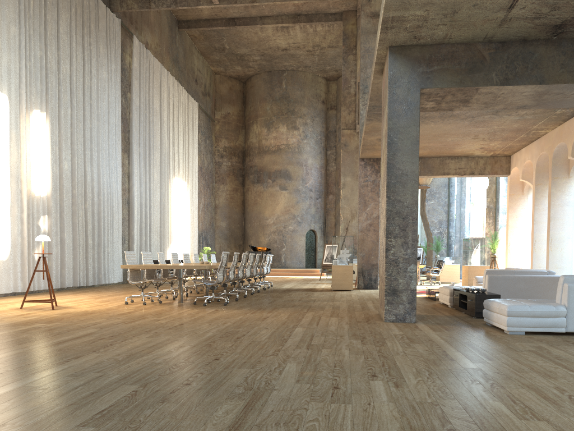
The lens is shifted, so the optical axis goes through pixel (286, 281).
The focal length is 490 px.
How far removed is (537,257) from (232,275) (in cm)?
762

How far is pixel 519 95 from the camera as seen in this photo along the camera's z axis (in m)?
7.07

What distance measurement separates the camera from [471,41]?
667cm

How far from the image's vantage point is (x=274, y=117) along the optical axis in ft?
92.2

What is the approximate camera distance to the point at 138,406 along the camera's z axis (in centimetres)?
297

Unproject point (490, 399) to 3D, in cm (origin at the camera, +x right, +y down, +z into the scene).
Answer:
(131, 75, 317)

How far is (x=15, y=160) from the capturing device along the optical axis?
1112 cm

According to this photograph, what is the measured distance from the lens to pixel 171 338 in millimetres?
5507

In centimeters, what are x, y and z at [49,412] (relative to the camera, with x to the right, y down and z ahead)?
(-137, 75, 285)

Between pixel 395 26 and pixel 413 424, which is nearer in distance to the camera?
pixel 413 424

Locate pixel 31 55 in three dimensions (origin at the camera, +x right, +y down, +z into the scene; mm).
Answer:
(-6027, -5350, 11628)

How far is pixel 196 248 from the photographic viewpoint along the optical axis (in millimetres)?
24872

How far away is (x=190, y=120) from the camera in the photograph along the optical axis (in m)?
23.7

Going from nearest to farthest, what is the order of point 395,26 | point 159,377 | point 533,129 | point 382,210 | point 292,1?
point 159,377
point 395,26
point 382,210
point 533,129
point 292,1

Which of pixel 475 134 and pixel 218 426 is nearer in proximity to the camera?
pixel 218 426

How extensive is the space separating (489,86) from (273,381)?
5.44 metres

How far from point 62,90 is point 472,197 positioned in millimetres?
35167

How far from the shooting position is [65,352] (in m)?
4.65

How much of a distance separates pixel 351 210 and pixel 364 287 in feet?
24.8

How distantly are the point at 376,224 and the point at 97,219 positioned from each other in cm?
837

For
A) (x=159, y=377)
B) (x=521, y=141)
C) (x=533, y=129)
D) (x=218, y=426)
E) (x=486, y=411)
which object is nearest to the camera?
(x=218, y=426)

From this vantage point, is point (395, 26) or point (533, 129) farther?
point (533, 129)

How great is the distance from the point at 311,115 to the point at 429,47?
888 inches
